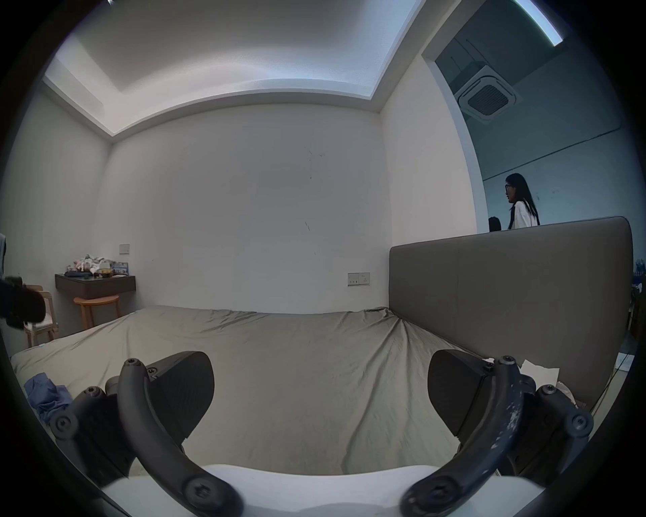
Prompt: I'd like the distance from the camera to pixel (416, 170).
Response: 109.0 cm

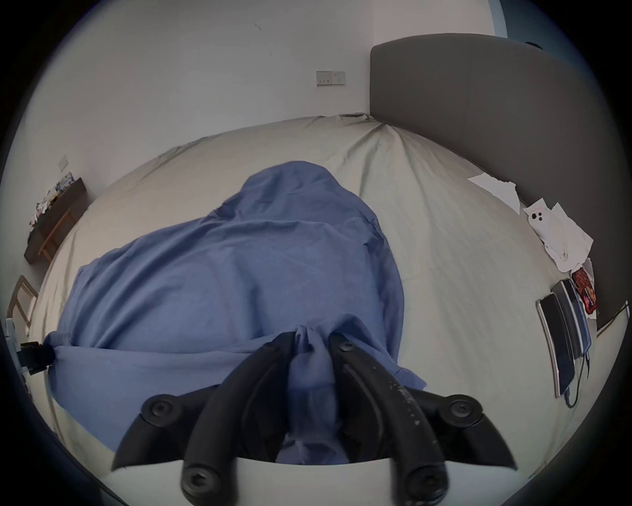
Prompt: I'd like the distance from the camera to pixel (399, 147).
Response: 46.7 cm

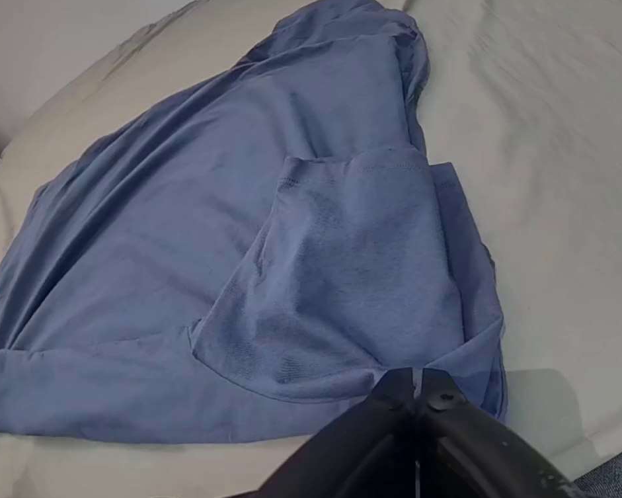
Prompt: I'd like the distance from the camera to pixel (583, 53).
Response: 25.1 cm

